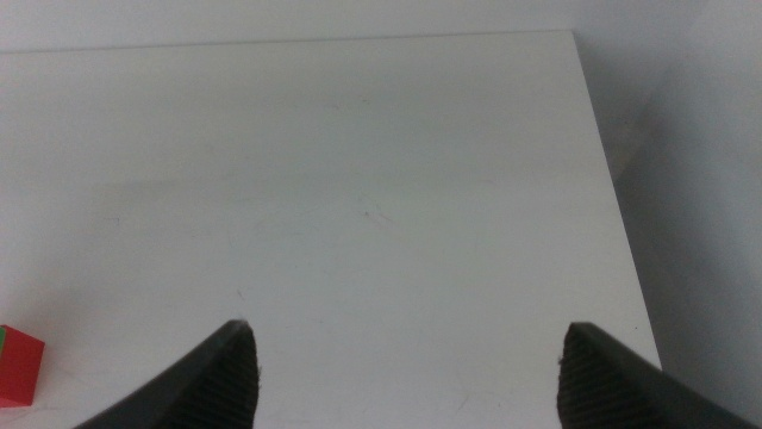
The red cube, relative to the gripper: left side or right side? left
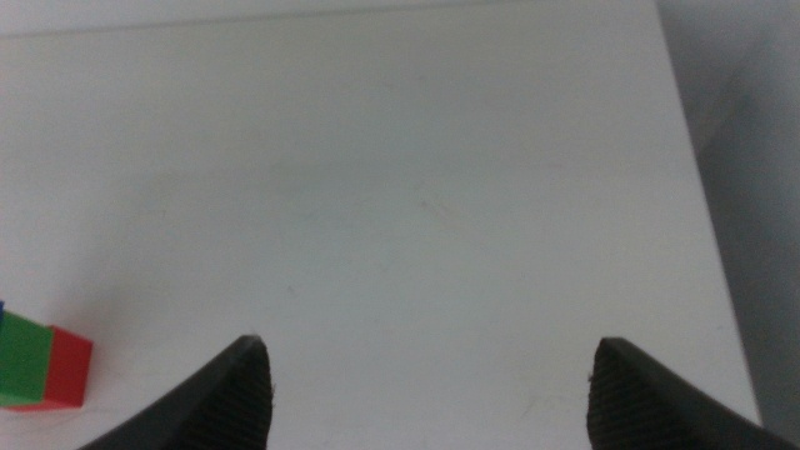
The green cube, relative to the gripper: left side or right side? left
